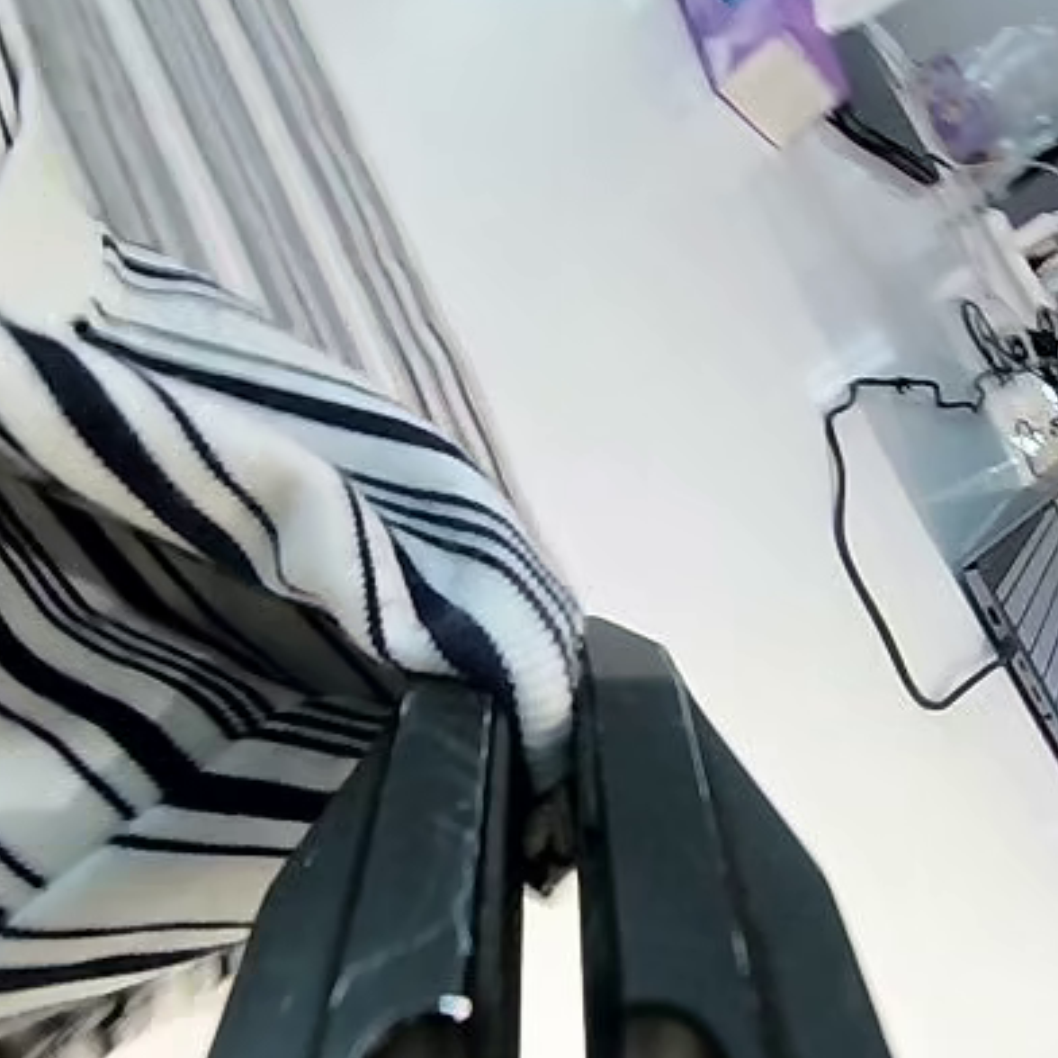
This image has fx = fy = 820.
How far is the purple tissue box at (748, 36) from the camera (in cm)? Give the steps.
True size ~ 8.6 cm
Endpoints: (699, 57), (813, 9)
Apparent size = sqrt((813 - 699)**2 + (57 - 9)**2) = 124 px
Depth = focal length * true size / apparent size = 820 * 8.6 / 124 = 56.9 cm
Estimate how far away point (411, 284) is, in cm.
27.2
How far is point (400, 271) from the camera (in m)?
0.27
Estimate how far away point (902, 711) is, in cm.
39.9
